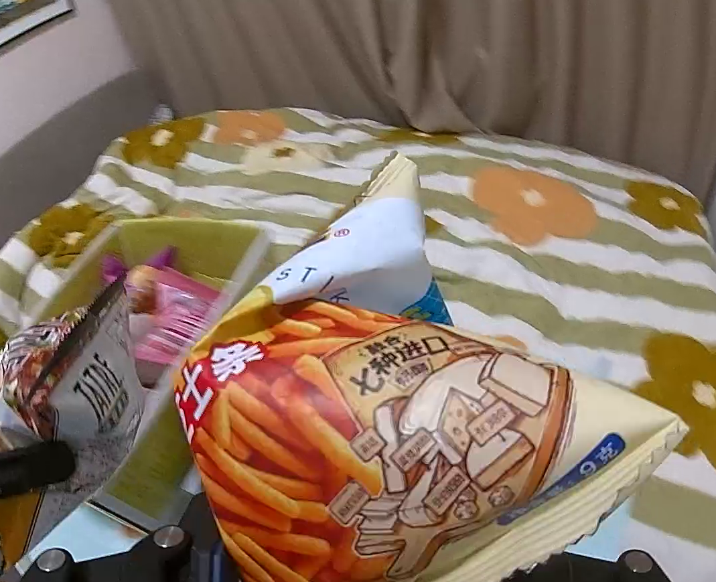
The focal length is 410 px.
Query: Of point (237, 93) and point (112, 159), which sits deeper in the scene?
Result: point (237, 93)
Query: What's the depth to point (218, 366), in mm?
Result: 80 millimetres
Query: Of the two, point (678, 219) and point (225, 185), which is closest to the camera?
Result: point (678, 219)
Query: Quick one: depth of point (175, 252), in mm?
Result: 466 millimetres
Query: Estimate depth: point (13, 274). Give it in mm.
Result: 827 millimetres
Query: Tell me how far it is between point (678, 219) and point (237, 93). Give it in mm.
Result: 1545 millimetres
